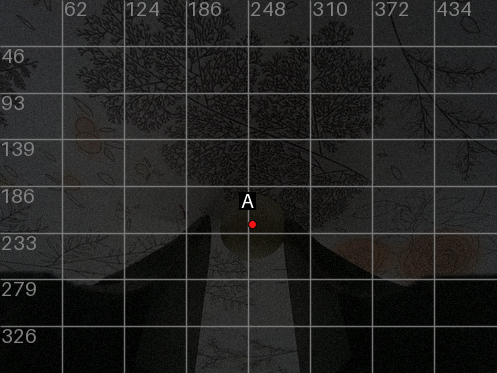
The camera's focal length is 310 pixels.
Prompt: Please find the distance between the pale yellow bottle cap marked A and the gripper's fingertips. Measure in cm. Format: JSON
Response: {"value_cm": 1.3}

